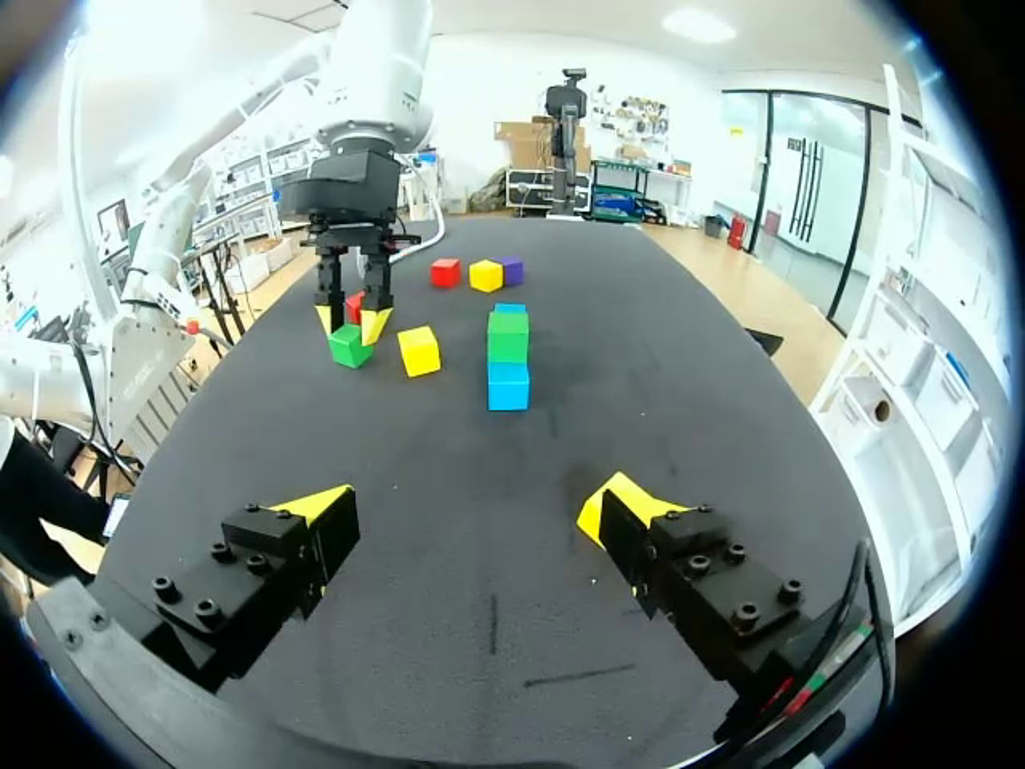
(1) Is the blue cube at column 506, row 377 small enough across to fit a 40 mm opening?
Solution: yes
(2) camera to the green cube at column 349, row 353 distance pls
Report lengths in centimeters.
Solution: 30 cm
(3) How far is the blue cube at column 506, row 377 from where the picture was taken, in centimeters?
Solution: 25 cm
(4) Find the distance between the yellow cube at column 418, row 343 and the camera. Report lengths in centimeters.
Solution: 28 cm
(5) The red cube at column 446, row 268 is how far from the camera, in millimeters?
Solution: 422 mm
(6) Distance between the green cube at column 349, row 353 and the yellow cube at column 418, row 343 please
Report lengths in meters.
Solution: 0.07 m
